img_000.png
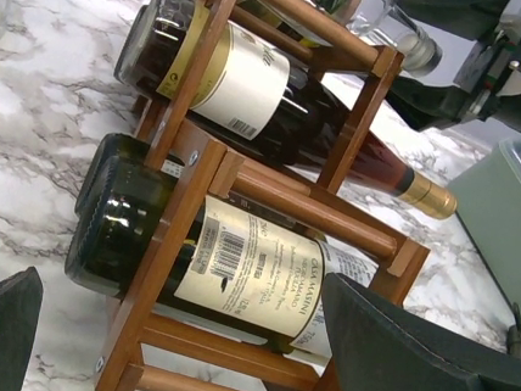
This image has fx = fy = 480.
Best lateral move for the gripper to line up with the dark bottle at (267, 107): right.
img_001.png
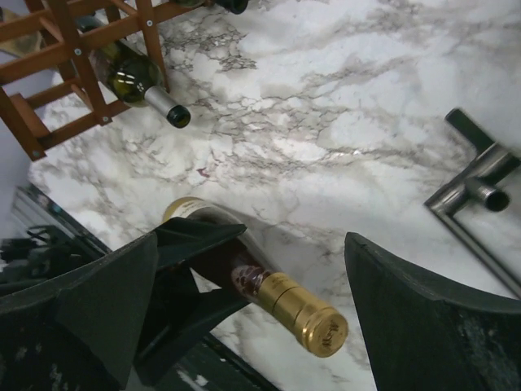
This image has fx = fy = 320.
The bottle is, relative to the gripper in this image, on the left.
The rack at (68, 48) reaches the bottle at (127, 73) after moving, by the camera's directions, 2.3 in right, 0.6 in down and 1.5 in forward.
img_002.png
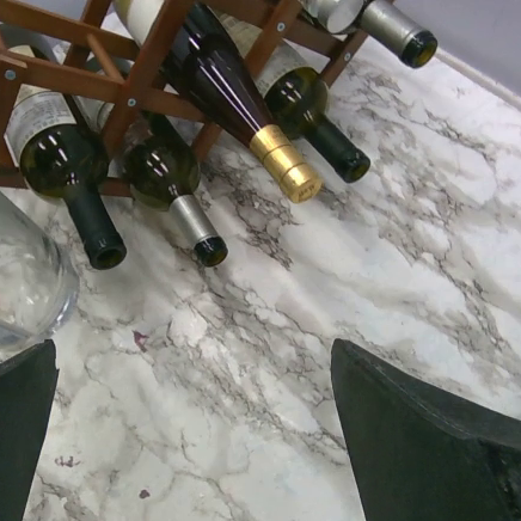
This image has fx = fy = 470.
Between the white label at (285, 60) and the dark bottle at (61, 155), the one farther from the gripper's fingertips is the white label.
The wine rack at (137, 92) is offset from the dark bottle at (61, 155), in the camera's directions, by 2.2 in right, 2.6 in up and 1.4 in forward.
